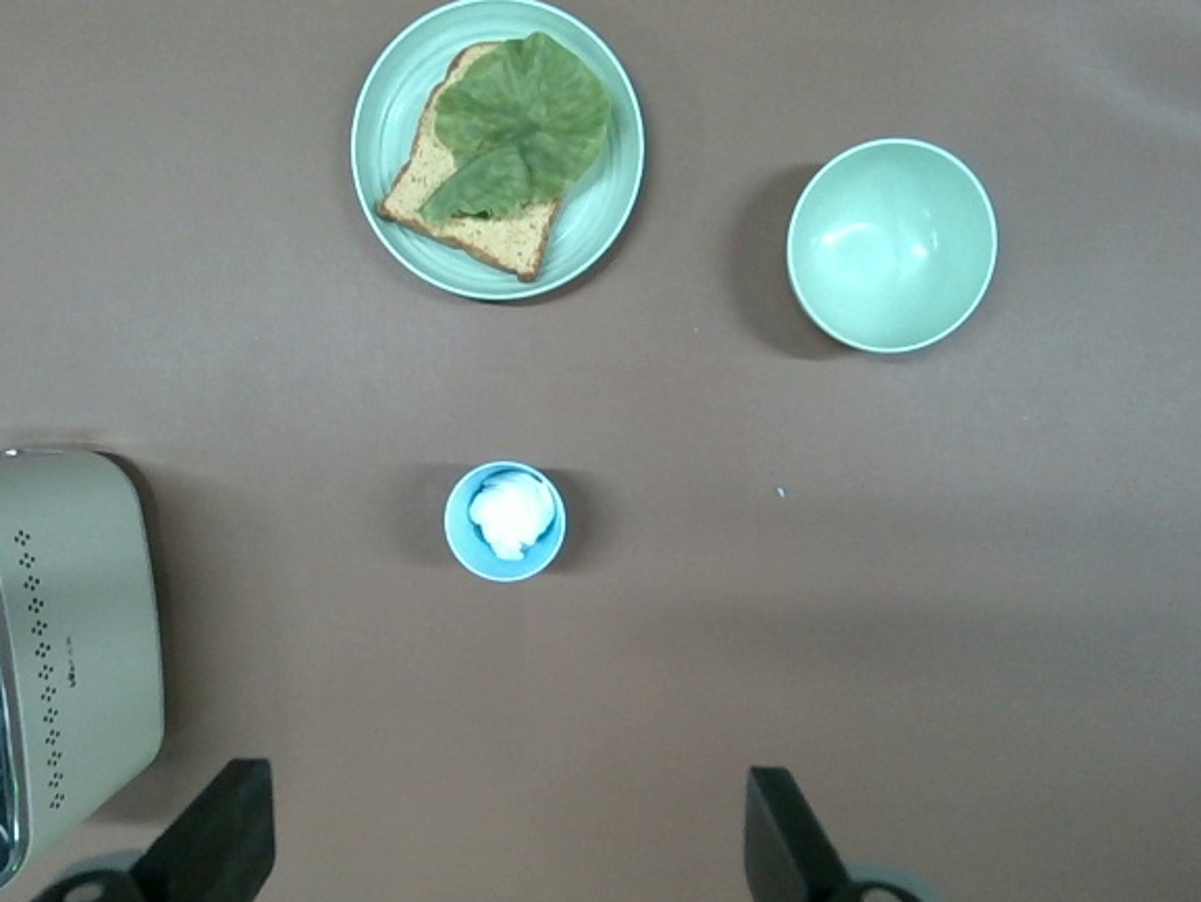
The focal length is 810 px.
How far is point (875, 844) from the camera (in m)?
0.622
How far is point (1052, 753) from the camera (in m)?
0.611
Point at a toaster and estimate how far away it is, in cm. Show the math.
Position in the image: (25, 653)
Edges: (27, 449), (27, 859)
Span in the image = 859 - 449 = 410 px
Actual span ≈ 25.0 cm
Distance = focal length · actual span / span in the image = 810 · 25.0 / 410 = 49.4 cm
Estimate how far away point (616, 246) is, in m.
0.577
